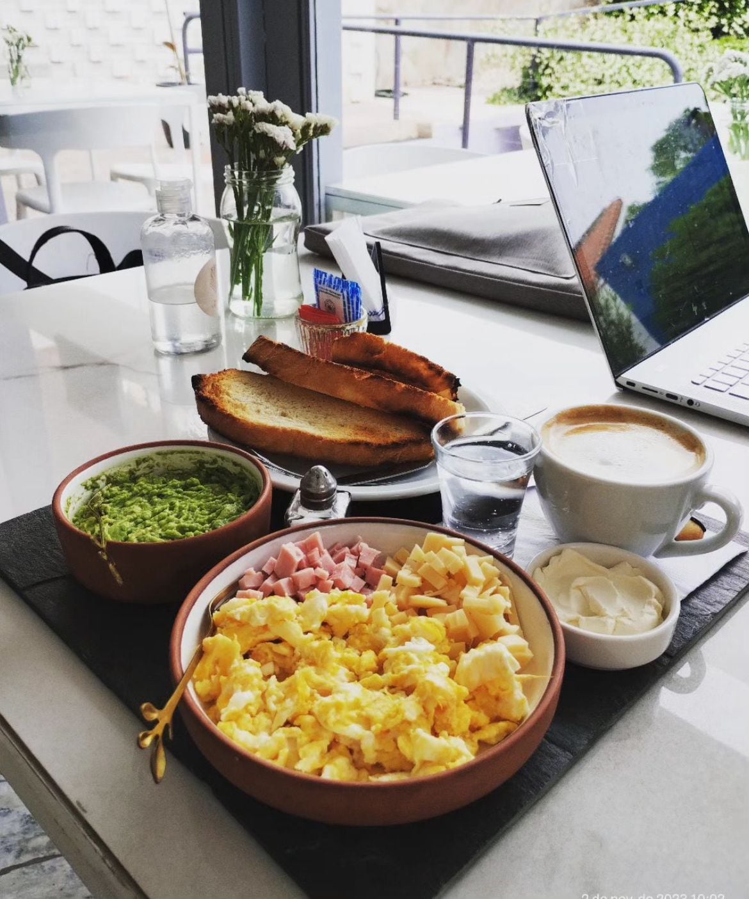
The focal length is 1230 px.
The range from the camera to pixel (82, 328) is 101.9 cm.
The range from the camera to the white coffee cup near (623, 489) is 63.5 cm.
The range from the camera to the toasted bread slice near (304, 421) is 78.3 cm.
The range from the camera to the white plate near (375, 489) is 71.0 cm.
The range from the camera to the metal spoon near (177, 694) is 52.8 cm.
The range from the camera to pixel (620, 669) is 59.5 cm.
